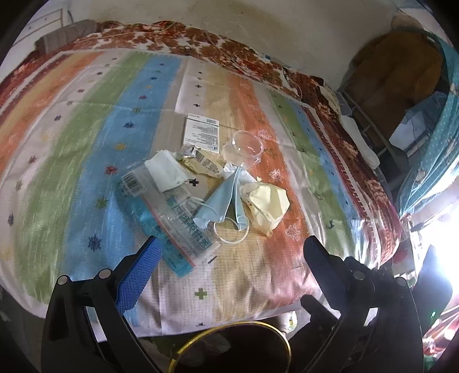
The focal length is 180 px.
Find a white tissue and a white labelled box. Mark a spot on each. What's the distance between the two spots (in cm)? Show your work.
White tissue: pixel (166, 172), depth ≈ 26.0 cm
White labelled box: pixel (202, 132), depth ≈ 32.9 cm
Gap across the image ≈ 9.5 cm
Depth gap = 32.9 - 26.0 = 6.9 cm
Total distance = √(gap across the image² + depth gap²) = √(9.5² + 6.9²) = 11.7 cm
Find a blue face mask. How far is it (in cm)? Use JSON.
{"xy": [226, 201], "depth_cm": 23.4}
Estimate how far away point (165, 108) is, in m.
0.357
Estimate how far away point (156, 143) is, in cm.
29.8
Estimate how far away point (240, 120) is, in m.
0.449
